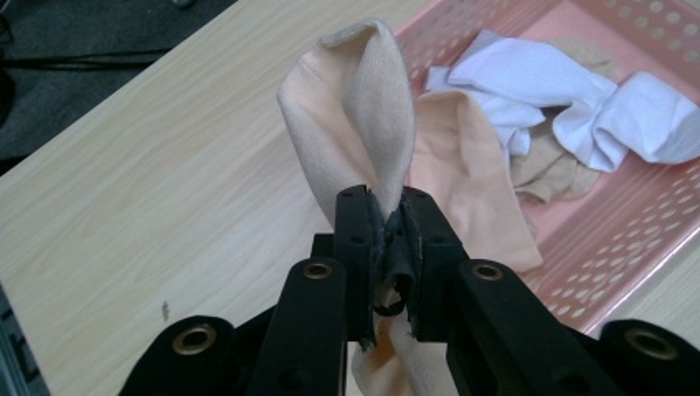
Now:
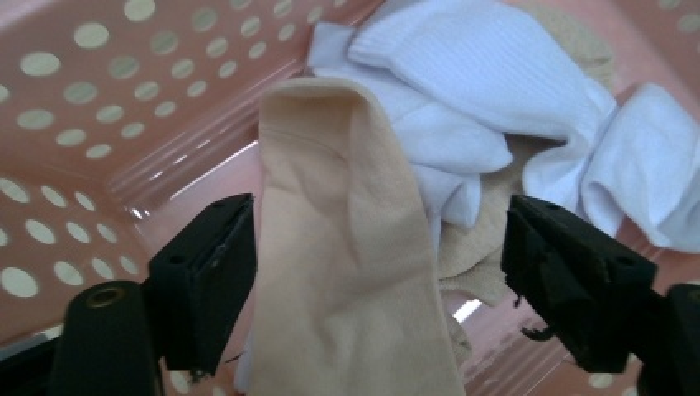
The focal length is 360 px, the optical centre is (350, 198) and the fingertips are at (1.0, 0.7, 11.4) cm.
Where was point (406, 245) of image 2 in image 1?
[492, 163]
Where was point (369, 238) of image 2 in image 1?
[472, 161]
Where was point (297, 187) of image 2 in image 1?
[428, 151]
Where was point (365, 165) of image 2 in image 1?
[467, 125]
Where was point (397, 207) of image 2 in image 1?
[485, 142]
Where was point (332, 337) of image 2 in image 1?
[457, 219]
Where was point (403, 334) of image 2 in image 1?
[495, 212]
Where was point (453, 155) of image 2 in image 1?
[510, 119]
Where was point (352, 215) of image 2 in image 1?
[463, 151]
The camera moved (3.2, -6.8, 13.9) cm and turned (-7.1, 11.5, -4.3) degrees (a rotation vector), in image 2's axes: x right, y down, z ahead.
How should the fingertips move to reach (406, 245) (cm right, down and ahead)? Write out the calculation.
In image 1: (492, 163)
Lens distortion: small
Without the rotation = (492, 163) rotated by (7.1, -11.5, 4.3) degrees = (419, 128)
Shift in y = 128 - 245 = -117 px
Pixels from centre = 128 - 198 = -70 px
Depth = (focal length × move down - pixels from centre × move ahead) / shift = (360 × (-6.8) - (-70) × 13.9) / (-117) = (-2448 - (-973)) / (-117) = -1475 / (-117) = 12.6 cm
Right of the camera = (x - centre x) × depth / focal length = (406 - 350) × 12.6 / 360 = 2.0 cm
Down from the camera = (y - centre y) × depth / focal length = (245 - 198) × 12.6 / 360 = 1.6 cm
From the fingertips = (right, down, depth) - fingertips = (2.0, 1.6, 12.6) - (1.0, 0.7, 11.4) = (1.0, 0.9, 1.2) cm
Would the fingertips close on that exact spot? maybe
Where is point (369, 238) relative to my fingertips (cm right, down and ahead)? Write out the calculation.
In image 1: (472, 161)
Lens distortion: small
Without the rotation = (472, 161) rotated by (7.1, -11.5, 4.3) degrees = (401, 124)
Shift in y = 124 - 238 = -114 px
Pixels from centre = 124 - 198 = -74 px
Depth = (focal length × move down - pixels from centre × move ahead) / shift = (360 × (-6.8) - (-74) × 13.9) / (-114) = (-2448 - (-1028.6)) / (-114) = -1419.4 / (-114) = 12.5 cm
Right of the camera = (x - centre x) × depth / focal length = (369 - 350) × 12.5 / 360 = 0.7 cm
Down from the camera = (y - centre y) × depth / focal length = (238 - 198) × 12.5 / 360 = 1.4 cm
From the fingertips = (right, down, depth) - fingertips = (0.7, 1.4, 12.5) - (1.0, 0.7, 11.4) = (-0.3, 0.7, 1.1) cm
Would the fingertips close on that exact spot? maybe
